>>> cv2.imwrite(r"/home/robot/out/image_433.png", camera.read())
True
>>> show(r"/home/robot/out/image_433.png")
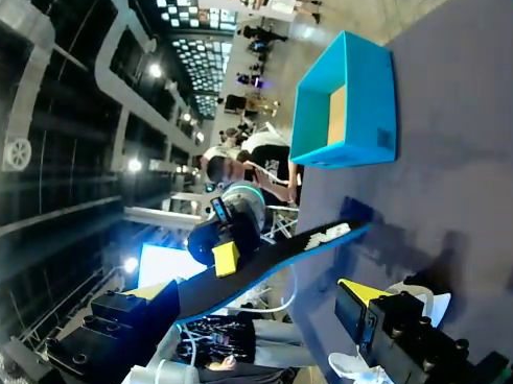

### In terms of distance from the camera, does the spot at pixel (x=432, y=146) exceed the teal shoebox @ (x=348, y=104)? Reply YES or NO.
NO

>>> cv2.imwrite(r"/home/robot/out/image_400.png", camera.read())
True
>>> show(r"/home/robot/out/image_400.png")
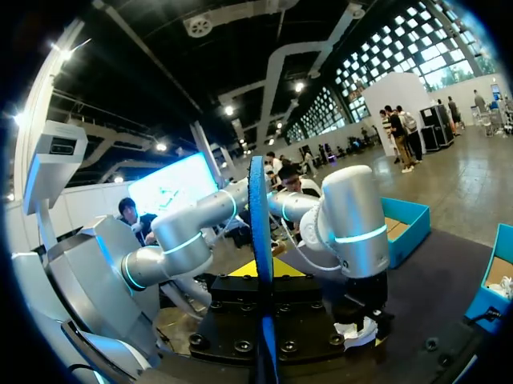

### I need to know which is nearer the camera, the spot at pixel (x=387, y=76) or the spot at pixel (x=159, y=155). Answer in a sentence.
That's the spot at pixel (x=387, y=76).

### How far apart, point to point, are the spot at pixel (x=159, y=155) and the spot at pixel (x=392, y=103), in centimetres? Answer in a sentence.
I get 826 cm.

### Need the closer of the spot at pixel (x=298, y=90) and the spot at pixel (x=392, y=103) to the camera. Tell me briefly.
The spot at pixel (x=392, y=103).

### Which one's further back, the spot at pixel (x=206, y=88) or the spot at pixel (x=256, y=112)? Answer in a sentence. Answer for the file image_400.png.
The spot at pixel (x=256, y=112) lies farther out.

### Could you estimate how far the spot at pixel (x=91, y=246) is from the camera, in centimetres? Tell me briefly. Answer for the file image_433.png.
Around 486 cm.

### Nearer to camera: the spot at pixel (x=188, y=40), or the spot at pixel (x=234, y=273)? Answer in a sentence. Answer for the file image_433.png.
The spot at pixel (x=234, y=273) is closer to the camera.

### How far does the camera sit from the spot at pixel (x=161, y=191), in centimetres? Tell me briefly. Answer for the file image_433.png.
About 729 cm.

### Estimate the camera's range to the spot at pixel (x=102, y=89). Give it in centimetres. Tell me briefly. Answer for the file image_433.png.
434 cm or so.

